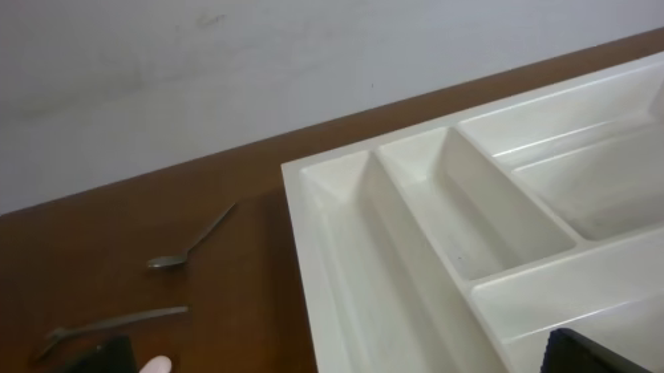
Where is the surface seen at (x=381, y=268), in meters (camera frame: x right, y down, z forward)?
(0.041, 0.068, 0.351)

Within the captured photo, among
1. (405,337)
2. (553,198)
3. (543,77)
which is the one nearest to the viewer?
(405,337)

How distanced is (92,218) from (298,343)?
37.3 cm

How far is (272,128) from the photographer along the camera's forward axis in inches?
24.42

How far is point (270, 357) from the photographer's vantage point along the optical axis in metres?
0.301

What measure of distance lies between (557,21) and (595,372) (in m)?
0.660

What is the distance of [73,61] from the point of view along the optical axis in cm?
53.9

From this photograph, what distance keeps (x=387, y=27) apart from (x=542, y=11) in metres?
0.225

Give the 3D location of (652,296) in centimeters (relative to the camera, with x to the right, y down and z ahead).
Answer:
(21.0, 7.2, 27.1)

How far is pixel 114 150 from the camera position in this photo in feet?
1.966

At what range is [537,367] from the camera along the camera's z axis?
0.252 m

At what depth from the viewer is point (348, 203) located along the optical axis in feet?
1.415

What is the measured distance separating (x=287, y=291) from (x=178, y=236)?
0.559 feet

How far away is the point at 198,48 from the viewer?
0.553 meters

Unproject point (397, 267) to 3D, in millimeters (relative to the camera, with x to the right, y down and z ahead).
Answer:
(53, 66, 345)

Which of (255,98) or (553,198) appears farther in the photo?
(255,98)

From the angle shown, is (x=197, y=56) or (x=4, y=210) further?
(x=4, y=210)

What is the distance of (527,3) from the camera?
0.593m

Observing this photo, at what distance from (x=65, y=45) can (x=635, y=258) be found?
24.21 inches

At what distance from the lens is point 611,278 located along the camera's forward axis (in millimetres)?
264

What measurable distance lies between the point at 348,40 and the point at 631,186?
0.374m

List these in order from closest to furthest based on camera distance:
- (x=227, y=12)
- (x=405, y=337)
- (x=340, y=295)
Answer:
(x=405, y=337) < (x=340, y=295) < (x=227, y=12)

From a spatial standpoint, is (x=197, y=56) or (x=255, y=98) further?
(x=255, y=98)
